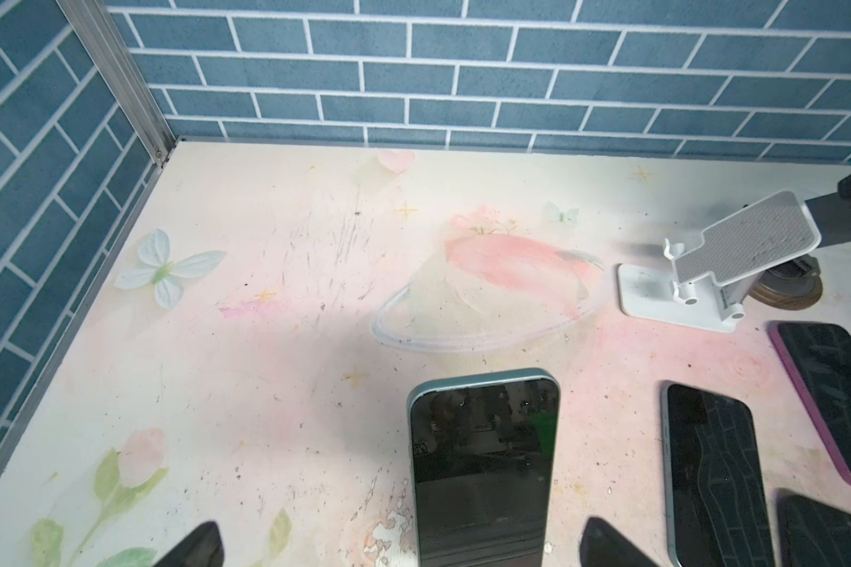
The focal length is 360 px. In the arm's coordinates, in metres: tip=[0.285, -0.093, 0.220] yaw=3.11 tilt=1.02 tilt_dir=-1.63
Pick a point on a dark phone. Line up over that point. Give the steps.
Dark phone: pixel (823, 554)
Where the gripper would land: (385, 556)
Error right in the image ≈ 0.331 m
Error up in the image ≈ -0.004 m
Image right, in the arm's axes = (cos(yaw), sin(yaw)) = (cos(3.11), sin(3.11)) = (-1.000, 0.032)
Image up, in the arm's axes = (-sin(yaw), cos(yaw)) = (-0.032, -1.000)
Move = error right · image right + error up · image up = 0.331 · (-1.000, 0.032) + (-0.004) · (-0.032, -1.000) = (-0.331, 0.015) m
Goal = tip + move = (0.285, -0.093) + (-0.331, 0.015) = (-0.046, -0.078) m
Distance to move = √((-0.331)² + 0.015²) = 0.331 m
Lined up already (within 0.02 m)? 0.331 ≥ 0.02, so no
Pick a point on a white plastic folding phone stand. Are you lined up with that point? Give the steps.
White plastic folding phone stand: pixel (769, 245)
Where the gripper would land: (385, 556)
Error right in the image ≈ 0.320 m
Error up in the image ≈ 0.203 m
Image right, in the arm's axes = (cos(yaw), sin(yaw)) = (cos(3.11), sin(3.11)) = (-1.000, 0.032)
Image up, in the arm's axes = (-sin(yaw), cos(yaw)) = (-0.032, -1.000)
Move = error right · image right + error up · image up = 0.320 · (-1.000, 0.032) + 0.203 · (-0.032, -1.000) = (-0.326, -0.193) m
Goal = tip + move = (0.285, -0.093) + (-0.326, -0.193) = (-0.041, -0.286) m
Distance to move = √((-0.326)² + (-0.193)²) = 0.379 m
Lined up (within 0.02 m)? 0.379 ≥ 0.02, so no
